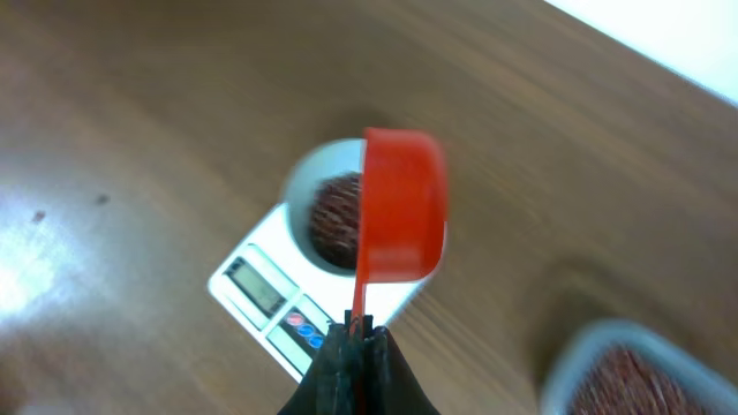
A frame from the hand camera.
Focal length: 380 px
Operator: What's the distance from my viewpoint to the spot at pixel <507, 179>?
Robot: 40.3 centimetres
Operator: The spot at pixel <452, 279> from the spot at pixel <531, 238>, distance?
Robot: 9.3 centimetres
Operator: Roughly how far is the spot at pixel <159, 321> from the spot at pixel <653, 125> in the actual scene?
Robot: 57.0 centimetres
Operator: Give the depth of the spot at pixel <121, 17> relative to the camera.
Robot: 48.2 centimetres
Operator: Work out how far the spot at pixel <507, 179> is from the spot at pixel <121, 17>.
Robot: 52.4 centimetres
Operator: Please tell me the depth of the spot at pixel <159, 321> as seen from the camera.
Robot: 36.9 centimetres
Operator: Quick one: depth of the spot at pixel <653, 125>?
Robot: 41.8 centimetres
